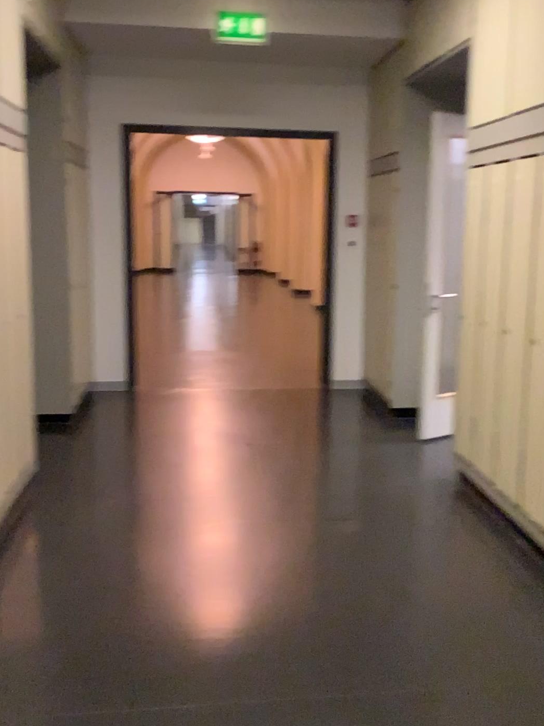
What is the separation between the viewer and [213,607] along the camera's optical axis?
3.18m

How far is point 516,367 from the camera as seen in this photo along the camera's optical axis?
368 cm

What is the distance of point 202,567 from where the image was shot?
3.53 metres

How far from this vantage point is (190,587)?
3.35 m

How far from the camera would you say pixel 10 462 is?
12.1ft

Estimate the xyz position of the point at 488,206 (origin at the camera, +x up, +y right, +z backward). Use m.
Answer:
(0.74, 1.03, -3.88)

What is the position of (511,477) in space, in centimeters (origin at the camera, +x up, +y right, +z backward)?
(-52, 109, -374)

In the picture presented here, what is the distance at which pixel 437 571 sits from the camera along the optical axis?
3.50m

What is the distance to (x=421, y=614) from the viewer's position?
3120mm

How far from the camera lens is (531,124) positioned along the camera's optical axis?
3.47 m

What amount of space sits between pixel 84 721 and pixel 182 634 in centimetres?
56

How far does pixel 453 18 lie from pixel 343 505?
271cm

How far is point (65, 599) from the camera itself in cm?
323

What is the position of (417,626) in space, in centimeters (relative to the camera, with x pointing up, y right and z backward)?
(-96, 53, -303)
